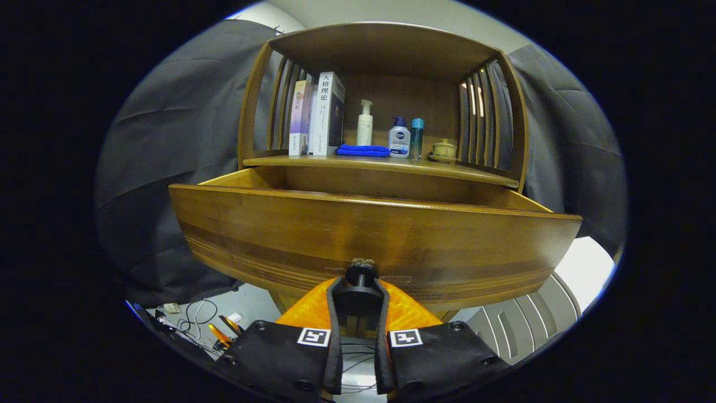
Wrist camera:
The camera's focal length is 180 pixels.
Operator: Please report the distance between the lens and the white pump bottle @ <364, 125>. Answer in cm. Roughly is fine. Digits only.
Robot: 47
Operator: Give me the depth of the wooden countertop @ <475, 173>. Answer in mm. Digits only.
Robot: 266
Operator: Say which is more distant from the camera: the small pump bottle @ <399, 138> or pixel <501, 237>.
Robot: small pump bottle @ <399, 138>
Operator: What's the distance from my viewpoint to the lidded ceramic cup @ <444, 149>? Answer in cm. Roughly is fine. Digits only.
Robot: 47
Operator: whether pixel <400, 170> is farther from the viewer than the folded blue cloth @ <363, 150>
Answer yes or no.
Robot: No
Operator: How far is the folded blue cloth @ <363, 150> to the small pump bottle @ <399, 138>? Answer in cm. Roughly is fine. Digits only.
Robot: 12
